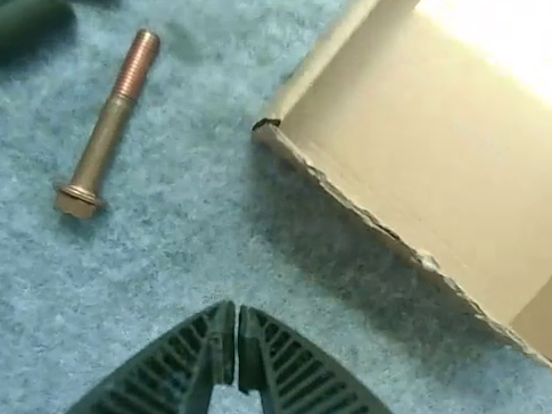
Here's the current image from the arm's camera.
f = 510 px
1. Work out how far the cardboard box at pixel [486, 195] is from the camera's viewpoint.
223 millimeters
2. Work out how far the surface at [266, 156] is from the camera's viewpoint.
207 millimeters
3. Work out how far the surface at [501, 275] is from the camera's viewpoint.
228 millimeters
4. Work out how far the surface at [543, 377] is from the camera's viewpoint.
236 millimeters
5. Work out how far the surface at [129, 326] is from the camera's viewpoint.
203 millimeters
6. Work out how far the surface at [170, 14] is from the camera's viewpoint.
198 millimeters
